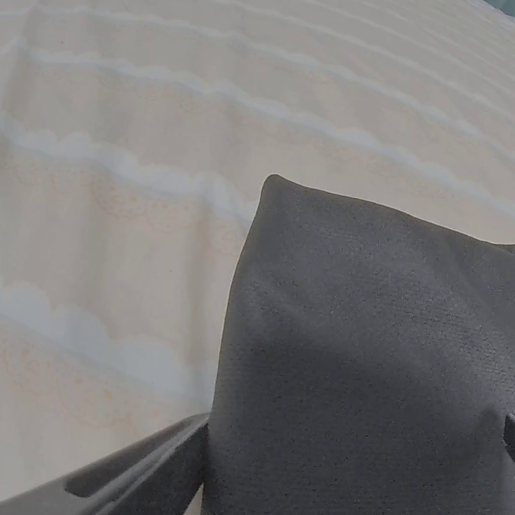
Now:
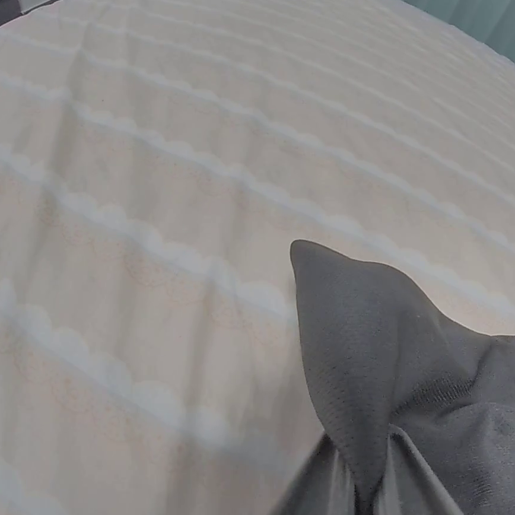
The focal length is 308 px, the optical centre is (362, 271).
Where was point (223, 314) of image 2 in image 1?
[225, 239]
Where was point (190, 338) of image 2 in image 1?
[183, 272]
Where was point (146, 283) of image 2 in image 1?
[121, 213]
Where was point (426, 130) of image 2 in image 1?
[424, 54]
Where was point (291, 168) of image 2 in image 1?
[287, 83]
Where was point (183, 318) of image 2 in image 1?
[172, 249]
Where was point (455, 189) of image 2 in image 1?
[465, 108]
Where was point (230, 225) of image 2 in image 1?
[222, 140]
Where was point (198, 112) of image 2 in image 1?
[172, 38]
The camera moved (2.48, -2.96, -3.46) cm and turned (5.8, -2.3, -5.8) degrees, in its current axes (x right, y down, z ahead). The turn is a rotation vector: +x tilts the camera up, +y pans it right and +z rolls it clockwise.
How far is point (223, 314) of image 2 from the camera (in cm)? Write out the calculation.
Same point in image 1: (225, 239)
Lens distortion: too large to triangulate
Depth by eye ≈ 15.8 cm
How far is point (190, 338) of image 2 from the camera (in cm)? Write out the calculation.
Same point in image 1: (183, 272)
Lens distortion: too large to triangulate
Depth by eye ≈ 14.4 cm
